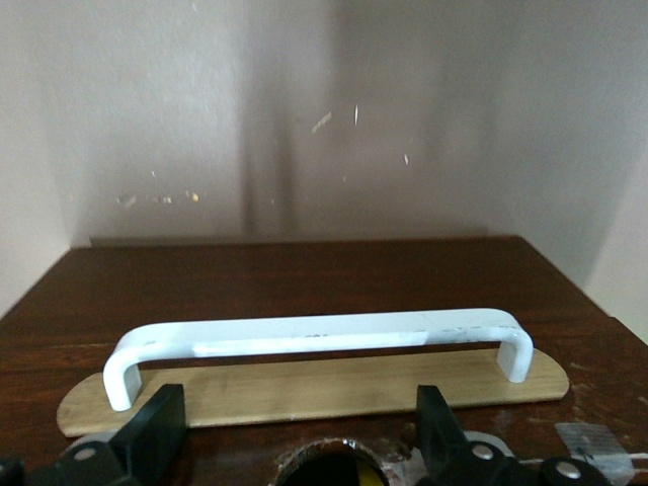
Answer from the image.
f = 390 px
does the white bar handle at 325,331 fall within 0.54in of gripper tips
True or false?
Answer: false
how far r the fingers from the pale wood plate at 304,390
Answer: Straight-line range from the fingertips to the pale wood plate at 304,390: 0.2cm.
